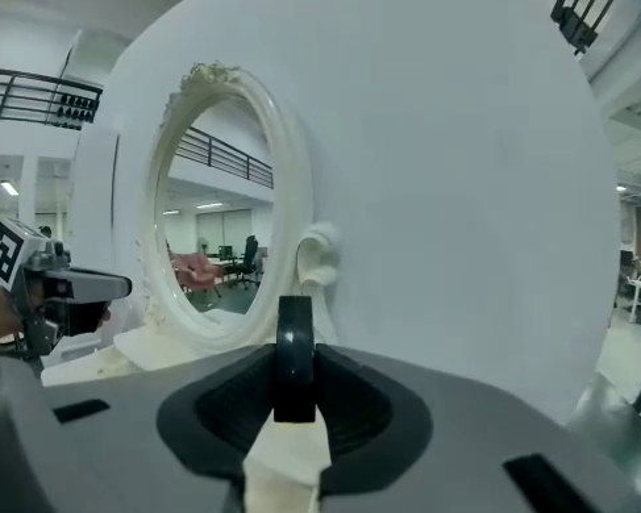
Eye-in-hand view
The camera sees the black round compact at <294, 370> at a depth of 9.9 centimetres.
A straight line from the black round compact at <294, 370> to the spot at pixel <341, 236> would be 21.2 centimetres long.
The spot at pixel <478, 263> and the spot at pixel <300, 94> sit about 37.1 centimetres from each other.
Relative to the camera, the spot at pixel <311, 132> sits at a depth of 27.8 centimetres.
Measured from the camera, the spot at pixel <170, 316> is 44.2 centimetres away.
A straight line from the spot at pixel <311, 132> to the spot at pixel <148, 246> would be 56.2 centimetres long.
